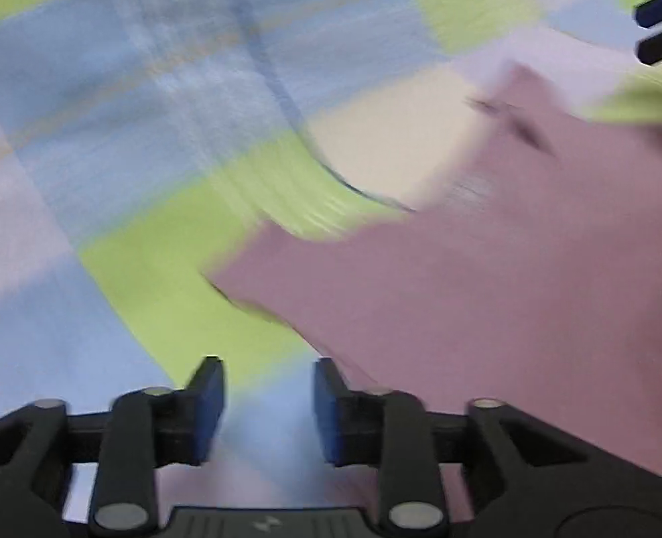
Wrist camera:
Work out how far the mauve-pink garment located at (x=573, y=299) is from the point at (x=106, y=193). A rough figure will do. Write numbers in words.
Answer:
ten inches
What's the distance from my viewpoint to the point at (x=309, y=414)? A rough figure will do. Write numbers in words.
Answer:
eight inches
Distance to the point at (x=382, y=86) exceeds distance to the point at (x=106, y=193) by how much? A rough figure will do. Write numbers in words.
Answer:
four inches
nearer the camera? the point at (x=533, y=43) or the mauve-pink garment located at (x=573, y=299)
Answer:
the mauve-pink garment located at (x=573, y=299)
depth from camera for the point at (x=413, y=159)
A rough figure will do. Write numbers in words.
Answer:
fourteen inches
